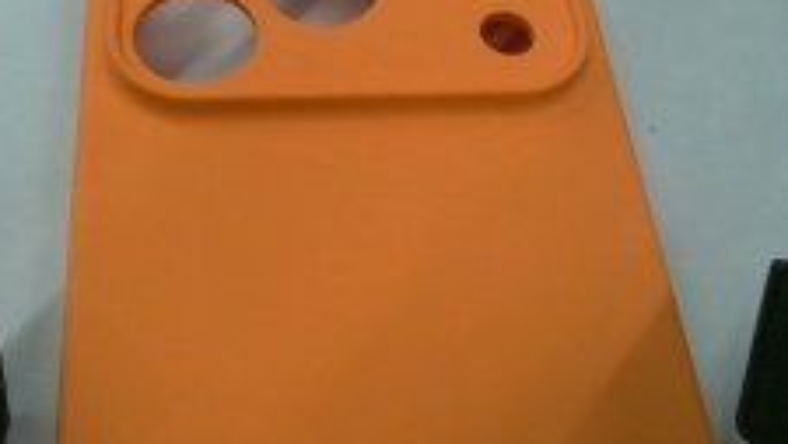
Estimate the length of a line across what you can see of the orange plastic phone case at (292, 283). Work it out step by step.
Actual span ≈ 7.3 cm
Edge pixels: (71, 283), (667, 283)
Span in the image = 667 − 71 = 596 px
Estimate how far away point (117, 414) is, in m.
0.086
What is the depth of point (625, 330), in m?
0.091
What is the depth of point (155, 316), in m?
0.090
